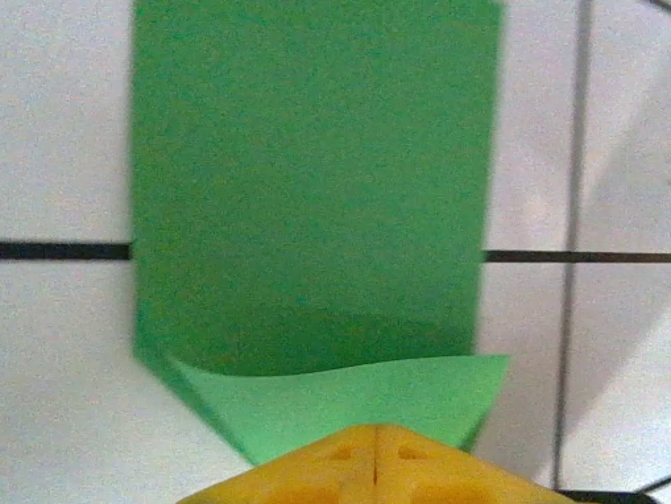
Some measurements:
Q: When you look at this picture and think about how far things are from the camera, which would you say is nearer, the surface at (179, 217) or the surface at (564, 301)?
A: the surface at (179, 217)
Q: What's the as-the-crow-flies distance from the surface at (260, 195) to the sheet located at (314, 166), in inches?
A: 0.6 inches
Q: Does the camera see the surface at (479, 86) at a greater distance than the sheet located at (314, 166)? Write 1 for yes and 0 for no.
A: 1
Q: depth of the surface at (266, 403)
Measure in inches.
A: 4.9 inches
Q: Am I right that the surface at (260, 195) is closer to the camera than the surface at (642, 195), or not? Write 1 for yes and 0 for no.
A: 1
